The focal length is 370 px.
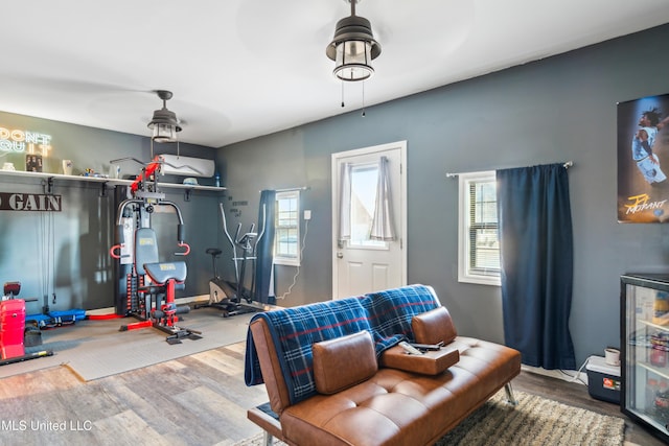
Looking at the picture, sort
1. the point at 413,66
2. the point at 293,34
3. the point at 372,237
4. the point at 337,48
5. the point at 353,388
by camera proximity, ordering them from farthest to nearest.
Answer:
the point at 372,237
the point at 413,66
the point at 293,34
the point at 337,48
the point at 353,388

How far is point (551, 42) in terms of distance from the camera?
2.92m

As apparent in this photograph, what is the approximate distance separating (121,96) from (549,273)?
4.57m

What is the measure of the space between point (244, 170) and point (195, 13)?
3814 millimetres

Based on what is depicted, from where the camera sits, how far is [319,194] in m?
5.02

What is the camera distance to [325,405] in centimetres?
173

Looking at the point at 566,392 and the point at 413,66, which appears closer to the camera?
the point at 566,392

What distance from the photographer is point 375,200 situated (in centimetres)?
432

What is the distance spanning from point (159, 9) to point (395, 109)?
8.30ft

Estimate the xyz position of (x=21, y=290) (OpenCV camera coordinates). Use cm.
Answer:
(-399, 86, 476)

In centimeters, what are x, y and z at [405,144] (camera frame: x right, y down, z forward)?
(77, -86, 409)

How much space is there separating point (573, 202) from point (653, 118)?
0.76m

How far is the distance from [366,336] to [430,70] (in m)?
2.52

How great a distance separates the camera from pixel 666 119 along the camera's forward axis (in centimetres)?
259

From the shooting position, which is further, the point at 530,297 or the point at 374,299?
the point at 530,297

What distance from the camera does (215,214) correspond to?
676cm

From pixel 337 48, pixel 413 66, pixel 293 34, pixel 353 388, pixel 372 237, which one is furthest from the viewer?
pixel 372 237

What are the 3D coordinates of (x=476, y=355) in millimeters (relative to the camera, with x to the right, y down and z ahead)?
(902, 846, 2383)

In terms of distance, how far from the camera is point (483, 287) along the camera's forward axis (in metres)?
3.51

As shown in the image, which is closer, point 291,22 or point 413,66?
point 291,22

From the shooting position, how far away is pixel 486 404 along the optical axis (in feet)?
8.59

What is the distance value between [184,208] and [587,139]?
5.68 m

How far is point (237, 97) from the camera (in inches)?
164
